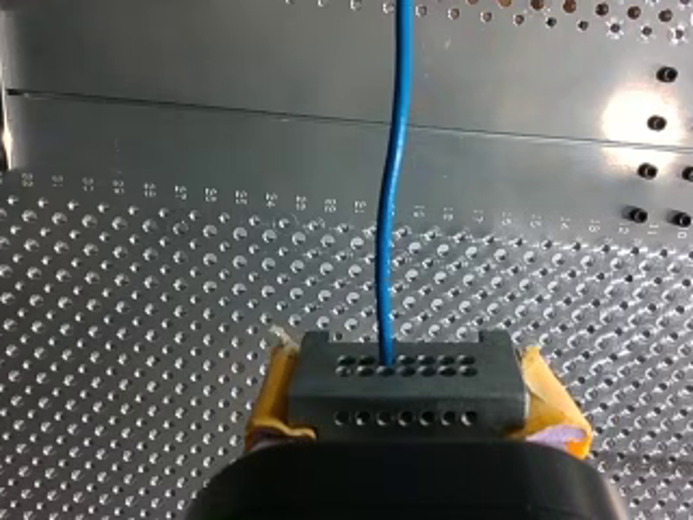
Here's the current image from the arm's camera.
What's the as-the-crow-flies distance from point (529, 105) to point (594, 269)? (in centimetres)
12.2 centimetres
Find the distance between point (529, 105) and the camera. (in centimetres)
41.4 centimetres
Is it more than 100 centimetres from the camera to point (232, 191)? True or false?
false
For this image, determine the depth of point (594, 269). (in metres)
0.442 metres
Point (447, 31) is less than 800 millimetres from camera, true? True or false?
true
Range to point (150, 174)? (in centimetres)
44.3 centimetres
